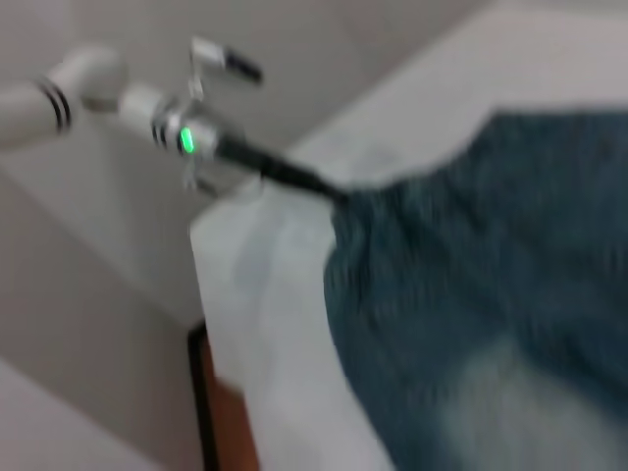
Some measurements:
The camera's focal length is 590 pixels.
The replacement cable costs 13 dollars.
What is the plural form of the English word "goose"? The plural form of "goose" is "geese".
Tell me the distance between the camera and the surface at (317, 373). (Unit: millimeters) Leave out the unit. 508
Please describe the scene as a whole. A white robotic arm with a glowing green light reaches in from the left towards a dark blue, denim-like fabric lying on a white surface. The image is blurred and tilted, with plain greyish surroundings and a reddish-brown area near the bottom.
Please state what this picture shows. The picture shows a white robotic arm with a dark gripper touching a piece of dark blue fabric on a white surface.
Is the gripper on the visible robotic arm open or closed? The gripper appears to be closed.
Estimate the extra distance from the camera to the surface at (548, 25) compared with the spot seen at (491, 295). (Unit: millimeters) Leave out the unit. 283
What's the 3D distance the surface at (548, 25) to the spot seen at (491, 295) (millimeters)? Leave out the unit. 443
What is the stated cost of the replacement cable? 13 dollars
